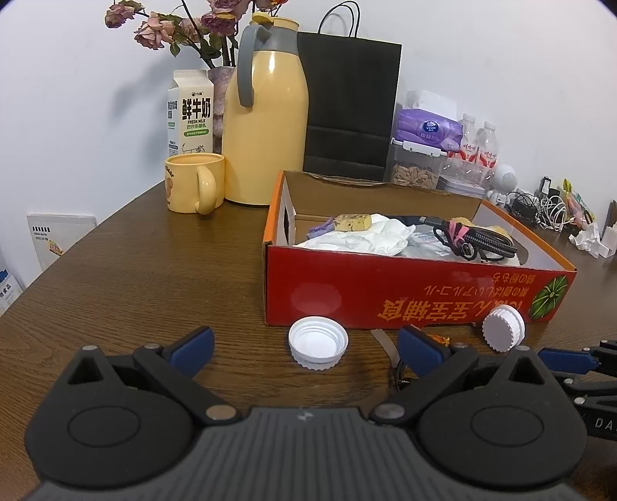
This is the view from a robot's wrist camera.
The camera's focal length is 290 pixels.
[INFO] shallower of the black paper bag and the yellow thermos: the yellow thermos
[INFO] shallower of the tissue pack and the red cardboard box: the red cardboard box
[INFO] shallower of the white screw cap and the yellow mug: the white screw cap
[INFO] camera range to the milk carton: 0.448 m
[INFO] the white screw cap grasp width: 0.041 m
